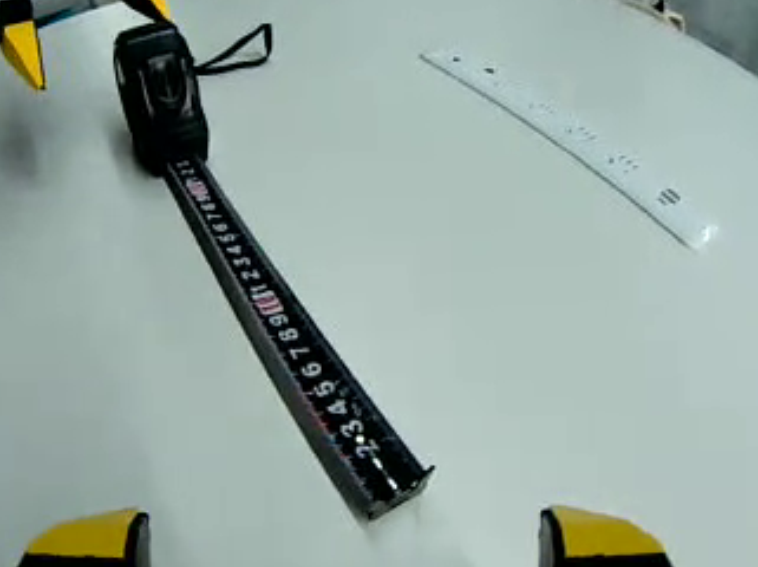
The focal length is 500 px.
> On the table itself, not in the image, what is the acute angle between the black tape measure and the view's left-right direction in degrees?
54
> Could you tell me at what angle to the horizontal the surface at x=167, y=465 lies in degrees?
0
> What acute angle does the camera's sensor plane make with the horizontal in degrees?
42
